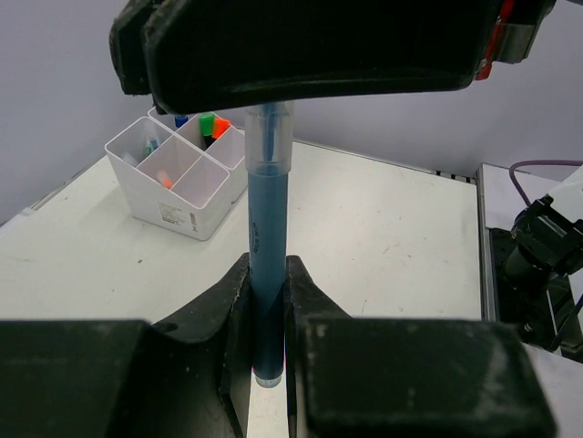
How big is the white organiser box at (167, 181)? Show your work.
True size ≈ 19.4 cm
Opposite edges: (110, 141), (221, 220)
Size in pixels = √((221 − 110)² + (220 − 141)²) = 136 px
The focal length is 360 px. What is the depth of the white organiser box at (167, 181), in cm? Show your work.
Distance from the camera = focal length × true size ÷ size in pixels = 360 × 19.4 ÷ 136 = 51.4 cm
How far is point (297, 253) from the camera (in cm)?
54.9
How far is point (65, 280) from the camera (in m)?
0.492
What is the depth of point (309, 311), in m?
0.087
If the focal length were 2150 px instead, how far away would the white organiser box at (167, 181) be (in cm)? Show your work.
Distance from the camera = focal length × true size ÷ size in pixels = 2150 × 19.4 ÷ 136 = 306.7 cm
